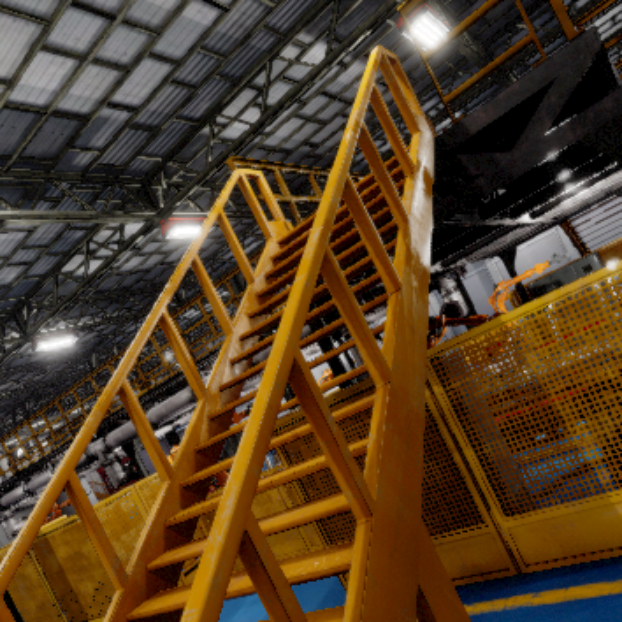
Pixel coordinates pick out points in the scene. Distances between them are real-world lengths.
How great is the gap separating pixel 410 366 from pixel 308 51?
11.8 m

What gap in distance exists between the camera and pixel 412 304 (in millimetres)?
3942

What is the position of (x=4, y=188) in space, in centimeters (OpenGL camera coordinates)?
(-665, 251, -1280)

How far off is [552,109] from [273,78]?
9560 millimetres

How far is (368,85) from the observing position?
5276 millimetres

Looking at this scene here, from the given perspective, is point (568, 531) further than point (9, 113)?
No

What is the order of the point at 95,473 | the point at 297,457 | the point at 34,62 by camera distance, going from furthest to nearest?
the point at 95,473 > the point at 34,62 > the point at 297,457

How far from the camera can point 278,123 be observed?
1635 cm

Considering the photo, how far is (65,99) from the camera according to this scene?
11.2 meters

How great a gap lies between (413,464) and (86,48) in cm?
995

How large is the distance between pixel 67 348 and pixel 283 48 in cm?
1962

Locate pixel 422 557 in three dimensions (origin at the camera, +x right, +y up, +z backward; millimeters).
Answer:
(560, -1245, -2651)

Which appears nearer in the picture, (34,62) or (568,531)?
(568,531)

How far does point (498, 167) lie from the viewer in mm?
6026

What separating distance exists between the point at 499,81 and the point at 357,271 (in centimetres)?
1534

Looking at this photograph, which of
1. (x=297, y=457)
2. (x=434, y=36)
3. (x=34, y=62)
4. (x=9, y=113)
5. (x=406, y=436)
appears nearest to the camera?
(x=406, y=436)

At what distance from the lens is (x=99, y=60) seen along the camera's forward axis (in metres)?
10.7

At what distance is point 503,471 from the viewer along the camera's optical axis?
5.18 metres

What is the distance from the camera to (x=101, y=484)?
1568 inches

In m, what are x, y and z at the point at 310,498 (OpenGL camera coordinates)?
(-0.01, -2.11, -6.01)

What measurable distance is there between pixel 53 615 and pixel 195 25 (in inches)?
429

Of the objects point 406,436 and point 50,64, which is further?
point 50,64

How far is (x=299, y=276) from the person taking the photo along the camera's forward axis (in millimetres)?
3064
